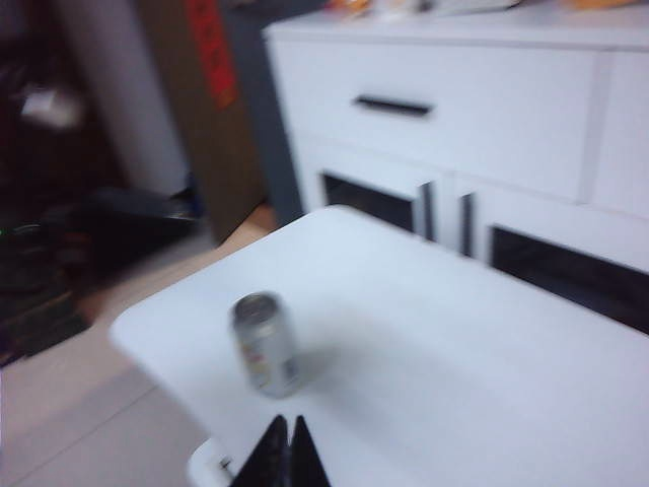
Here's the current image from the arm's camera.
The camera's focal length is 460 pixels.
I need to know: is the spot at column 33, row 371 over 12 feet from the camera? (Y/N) N
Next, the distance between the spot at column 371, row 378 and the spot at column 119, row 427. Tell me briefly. About 4.2 feet.
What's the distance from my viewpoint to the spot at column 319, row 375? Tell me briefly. Estimated at 1.8 feet.
